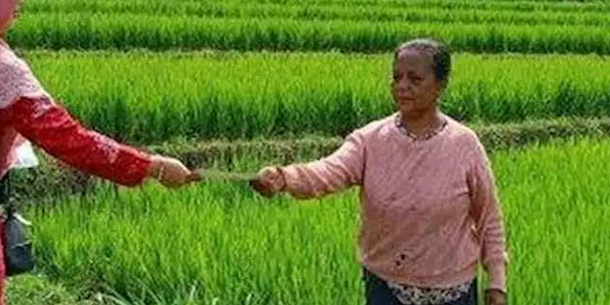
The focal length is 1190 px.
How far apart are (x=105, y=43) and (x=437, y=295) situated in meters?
9.66

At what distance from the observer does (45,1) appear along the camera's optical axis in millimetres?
15579

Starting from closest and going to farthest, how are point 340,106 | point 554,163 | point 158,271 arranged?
1. point 158,271
2. point 554,163
3. point 340,106

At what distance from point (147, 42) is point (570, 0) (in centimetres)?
1134

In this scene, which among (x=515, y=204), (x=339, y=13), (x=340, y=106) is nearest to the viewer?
(x=515, y=204)

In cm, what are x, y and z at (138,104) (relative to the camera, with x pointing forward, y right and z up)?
(724, -101, 29)

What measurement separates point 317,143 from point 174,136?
2.98 feet

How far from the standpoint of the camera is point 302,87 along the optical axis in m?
8.03

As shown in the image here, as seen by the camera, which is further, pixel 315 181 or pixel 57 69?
pixel 57 69

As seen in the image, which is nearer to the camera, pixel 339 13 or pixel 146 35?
pixel 146 35

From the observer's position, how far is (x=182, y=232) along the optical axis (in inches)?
179

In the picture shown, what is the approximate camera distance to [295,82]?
8.20 meters

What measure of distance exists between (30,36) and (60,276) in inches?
301

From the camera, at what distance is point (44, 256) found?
15.5 feet

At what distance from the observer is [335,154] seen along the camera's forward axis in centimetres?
297

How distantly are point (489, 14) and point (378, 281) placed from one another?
43.6ft

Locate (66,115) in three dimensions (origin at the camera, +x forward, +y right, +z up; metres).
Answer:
(2.61, -0.52, 0.08)

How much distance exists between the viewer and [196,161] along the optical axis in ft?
23.4

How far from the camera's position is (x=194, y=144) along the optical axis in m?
7.28

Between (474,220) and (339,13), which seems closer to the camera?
(474,220)

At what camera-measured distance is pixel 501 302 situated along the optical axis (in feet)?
9.25

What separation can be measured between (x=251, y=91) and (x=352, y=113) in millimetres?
713

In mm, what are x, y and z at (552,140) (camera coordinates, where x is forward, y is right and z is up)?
(8192, 1707, 82)
